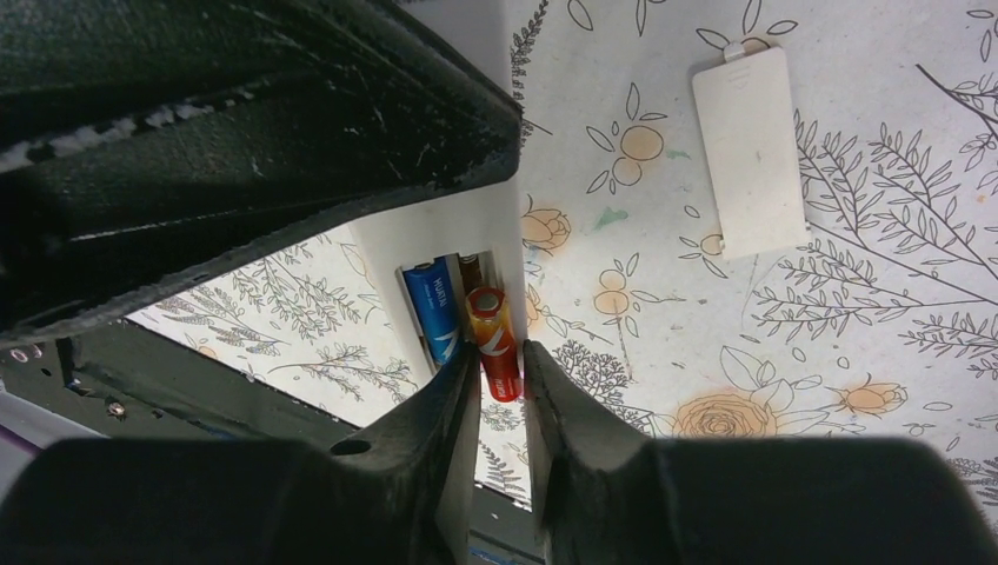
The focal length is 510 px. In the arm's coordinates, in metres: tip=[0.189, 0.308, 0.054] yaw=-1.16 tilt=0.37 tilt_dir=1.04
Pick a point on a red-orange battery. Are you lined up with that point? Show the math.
Red-orange battery: pixel (486, 299)
Going straight down, the gripper lands at: (501, 350)
Offset right in the picture ≈ -0.001 m
Offset up in the picture ≈ 0.025 m
Picture right, in the arm's axes = (cos(yaw), sin(yaw)) = (cos(-1.16), sin(-1.16)) = (0.399, -0.917)
Picture up, in the arm's axes = (-sin(yaw), cos(yaw)) = (0.917, 0.399)
Move = offset right * picture right + offset up * picture up = -0.001 * (0.399, -0.917) + 0.025 * (0.917, 0.399) = (0.023, 0.011) m
Goal = tip + move = (0.189, 0.308) + (0.023, 0.011) = (0.212, 0.319) m
Distance to move = sqrt(0.023^2 + 0.011^2) = 0.025 m
Lined up (within 0.02 m)? 0.025 >= 0.02, so no
